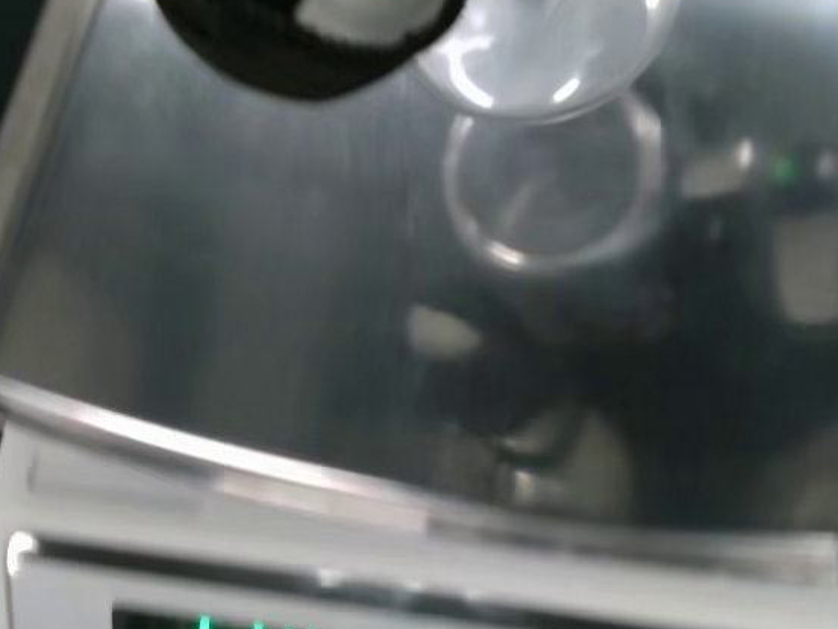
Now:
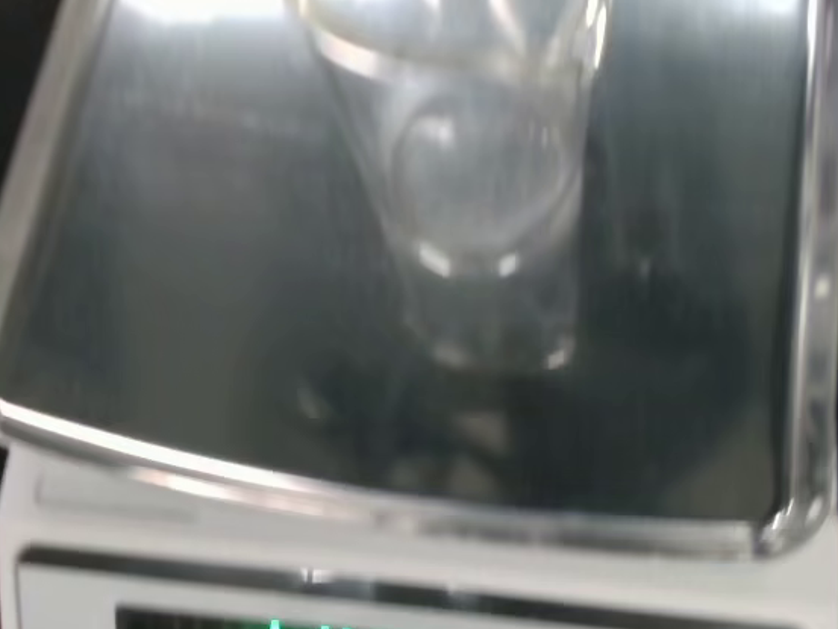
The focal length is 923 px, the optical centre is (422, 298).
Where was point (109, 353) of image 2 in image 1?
[108, 325]
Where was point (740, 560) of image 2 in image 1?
[826, 580]
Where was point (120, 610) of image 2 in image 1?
[117, 608]
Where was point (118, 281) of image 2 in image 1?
[121, 245]
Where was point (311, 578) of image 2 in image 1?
[326, 581]
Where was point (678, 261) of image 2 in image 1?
[756, 229]
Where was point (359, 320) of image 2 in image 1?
[386, 292]
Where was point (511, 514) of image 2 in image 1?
[554, 518]
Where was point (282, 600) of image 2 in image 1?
[296, 606]
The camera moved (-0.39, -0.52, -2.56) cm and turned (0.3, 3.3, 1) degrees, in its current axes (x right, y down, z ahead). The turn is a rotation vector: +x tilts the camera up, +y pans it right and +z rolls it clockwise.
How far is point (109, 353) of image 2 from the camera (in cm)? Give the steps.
Match in image 1: (108, 325)
Lens distortion: small
Corrected for the turn = (108, 325) rotated by (-0.3, -3.3, -1) degrees = (48, 337)
Disparity in x = 48 - 109 = -61 px
Pixels from centre = 48 - 422 = -374 px
Depth = (focal length × move right - pixels from centre × move ahead) / disparity = (923 × (-0.39) - (-374) × (-2.56)) / (-61) = (-359.97 - 957.44) / (-61) = -1317.41 / (-61) = 21.6 cm
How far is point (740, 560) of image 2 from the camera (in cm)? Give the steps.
Match in image 1: (826, 580)
Lens distortion: small
Corrected for the turn = (826, 580) rotated by (-0.3, -3.3, -1) degrees = (769, 572)
Disparity in x = 769 - 740 = 29 px
Pixels from centre = 769 - 422 = 347 px
Depth = (focal length × move right - pixels from centre × move ahead) / disparity = (923 × (-0.39) - 347 × (-2.56)) / 29 = (-359.97 - (-888.32)) / 29 = 528.35 / 29 = 18.2 cm
